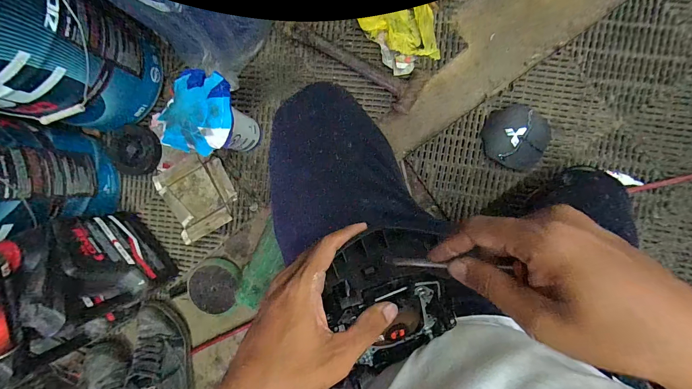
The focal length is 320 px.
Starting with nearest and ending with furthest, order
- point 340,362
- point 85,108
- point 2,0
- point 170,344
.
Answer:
point 340,362 < point 2,0 < point 85,108 < point 170,344

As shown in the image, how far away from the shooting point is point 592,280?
0.566 feet

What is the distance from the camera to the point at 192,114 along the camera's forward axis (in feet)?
1.75

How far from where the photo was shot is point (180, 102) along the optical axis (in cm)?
54.5

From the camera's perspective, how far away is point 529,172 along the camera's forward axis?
687 mm

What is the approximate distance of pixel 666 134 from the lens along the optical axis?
0.66 m

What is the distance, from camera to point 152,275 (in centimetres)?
69.2

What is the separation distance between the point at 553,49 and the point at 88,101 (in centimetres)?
95.4

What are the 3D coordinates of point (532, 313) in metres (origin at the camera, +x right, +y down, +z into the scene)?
(0.110, 0.070, 0.188)

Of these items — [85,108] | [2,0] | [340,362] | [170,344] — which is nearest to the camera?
[340,362]

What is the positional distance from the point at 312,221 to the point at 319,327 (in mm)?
191

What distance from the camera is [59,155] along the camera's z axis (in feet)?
2.11

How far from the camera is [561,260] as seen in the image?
176 millimetres

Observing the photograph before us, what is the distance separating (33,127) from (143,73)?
0.754ft

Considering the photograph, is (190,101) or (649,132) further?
(649,132)

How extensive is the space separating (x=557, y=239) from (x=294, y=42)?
70.9cm

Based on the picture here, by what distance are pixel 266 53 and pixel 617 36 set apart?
0.75 m

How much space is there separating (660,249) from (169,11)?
100.3 cm

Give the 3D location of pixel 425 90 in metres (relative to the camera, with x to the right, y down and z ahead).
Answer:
(0.177, -0.233, 0.711)

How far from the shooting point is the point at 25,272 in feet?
1.71

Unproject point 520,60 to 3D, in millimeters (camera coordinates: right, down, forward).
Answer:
(382, -292, 695)

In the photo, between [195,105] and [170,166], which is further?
[170,166]
